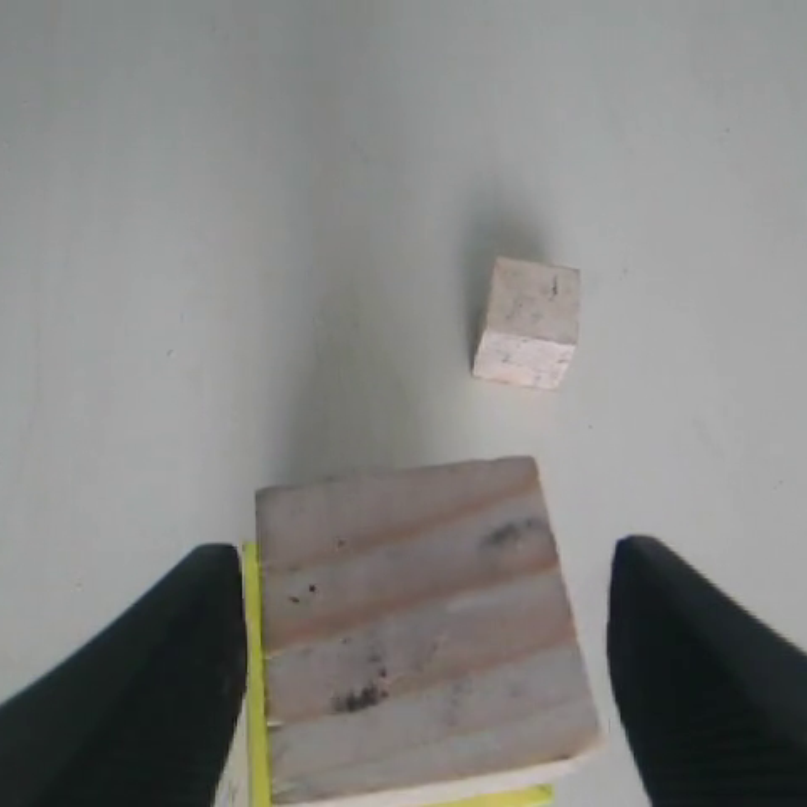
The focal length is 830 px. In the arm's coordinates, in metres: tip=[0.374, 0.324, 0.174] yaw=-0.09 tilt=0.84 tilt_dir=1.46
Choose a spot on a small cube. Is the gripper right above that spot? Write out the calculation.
Small cube: pixel (527, 345)
Going straight down, the gripper lands at: (424, 618)
Error right in the picture ≈ 0.053 m
Error up in the picture ≈ 0.146 m
Picture right, in the arm's axes = (cos(yaw), sin(yaw)) = (cos(-0.09), sin(-0.09)) = (0.996, -0.090)
Picture up, in the arm's axes = (-sin(yaw), cos(yaw)) = (0.090, 0.996)
Move = error right × picture right + error up × picture up = 0.053 × (0.996, -0.090) + 0.146 × (0.090, 0.996) = (0.066, 0.141) m
Goal = tip + move = (0.374, 0.324) + (0.066, 0.141) = (0.440, 0.465) m
Distance to move = √(0.066² + 0.141²) = 0.156 m
Lined up (within 0.02 m)? 0.156 ≥ 0.02, so no
